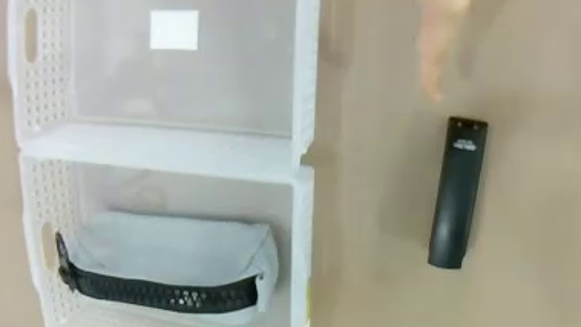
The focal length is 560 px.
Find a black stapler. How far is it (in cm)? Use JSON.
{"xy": [456, 191], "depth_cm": 41.8}
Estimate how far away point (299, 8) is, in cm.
36.8
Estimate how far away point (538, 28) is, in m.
0.41
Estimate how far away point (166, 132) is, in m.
0.48
